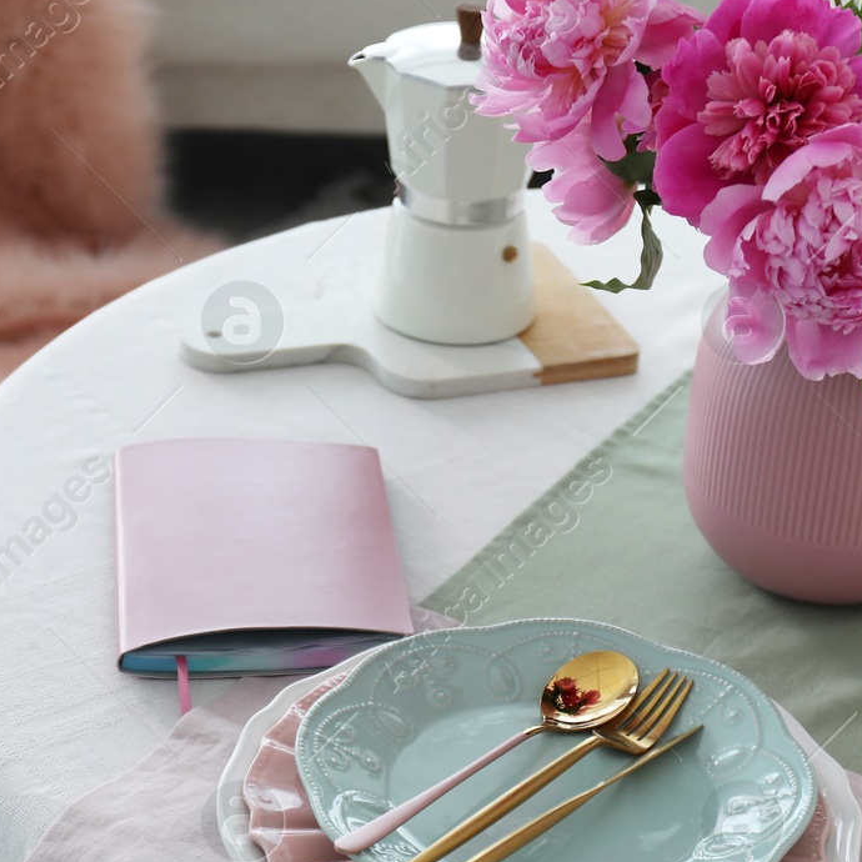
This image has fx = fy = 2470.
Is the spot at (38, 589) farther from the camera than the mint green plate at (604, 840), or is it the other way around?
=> The spot at (38, 589).
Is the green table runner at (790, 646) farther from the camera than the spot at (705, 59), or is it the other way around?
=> The green table runner at (790, 646).
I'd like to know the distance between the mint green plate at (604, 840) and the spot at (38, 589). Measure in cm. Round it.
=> Roughly 35cm.
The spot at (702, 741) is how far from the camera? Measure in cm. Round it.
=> Roughly 116cm.
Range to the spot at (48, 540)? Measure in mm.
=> Roughly 1321mm.
